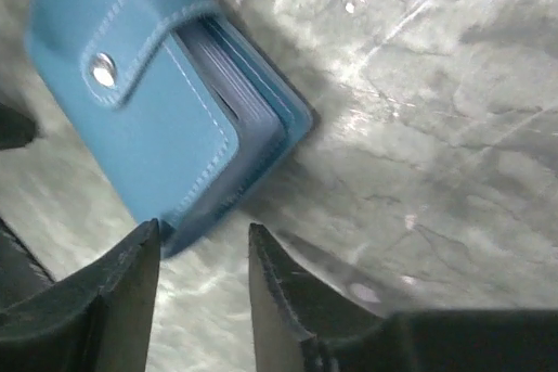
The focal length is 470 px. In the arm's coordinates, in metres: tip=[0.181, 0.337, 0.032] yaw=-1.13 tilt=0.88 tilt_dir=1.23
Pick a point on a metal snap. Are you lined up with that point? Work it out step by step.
Metal snap: pixel (102, 69)
Going straight down, the gripper lands at: (204, 231)
Error right in the picture ~ -0.034 m
Error up in the picture ~ 0.050 m
Picture right, in the arm's axes = (cos(yaw), sin(yaw)) = (cos(-1.13), sin(-1.13)) = (0.427, -0.904)
Picture up, in the arm's axes = (-sin(yaw), cos(yaw)) = (0.904, 0.427)
Move = error right * picture right + error up * picture up = -0.034 * (0.427, -0.904) + 0.050 * (0.904, 0.427) = (0.031, 0.052) m
Target = tip + move = (0.181, 0.337) + (0.031, 0.052) = (0.212, 0.389) m
Distance to move = sqrt(0.031**2 + 0.052**2) = 0.061 m
Lined up (within 0.02 m)? 0.061 >= 0.02, so no
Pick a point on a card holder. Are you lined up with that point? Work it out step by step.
Card holder: pixel (158, 120)
Going straight down, the gripper lands at: (204, 231)
Error right in the picture ~ -0.011 m
Error up in the picture ~ 0.036 m
Picture right, in the arm's axes = (cos(yaw), sin(yaw)) = (cos(-1.13), sin(-1.13)) = (0.427, -0.904)
Picture up, in the arm's axes = (-sin(yaw), cos(yaw)) = (0.904, 0.427)
Move = error right * picture right + error up * picture up = -0.011 * (0.427, -0.904) + 0.036 * (0.904, 0.427) = (0.028, 0.025) m
Target = tip + move = (0.181, 0.337) + (0.028, 0.025) = (0.209, 0.362) m
Distance to move = sqrt(0.028**2 + 0.025**2) = 0.038 m
Lined up (within 0.02 m)? 0.038 >= 0.02, so no
